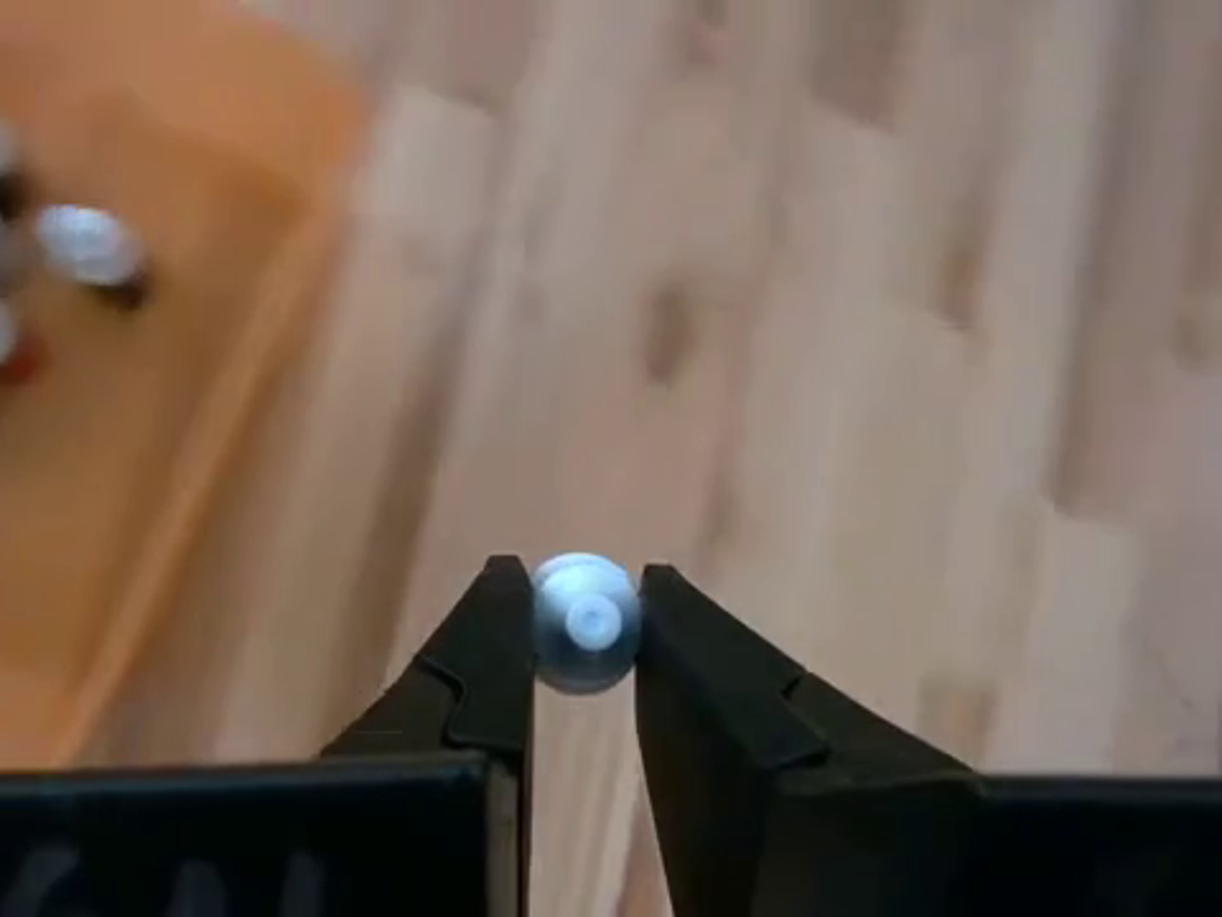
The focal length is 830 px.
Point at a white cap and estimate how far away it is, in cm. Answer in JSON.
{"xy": [92, 245], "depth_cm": 21.1}
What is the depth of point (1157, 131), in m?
0.328
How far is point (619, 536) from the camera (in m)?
0.271
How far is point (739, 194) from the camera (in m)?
0.289
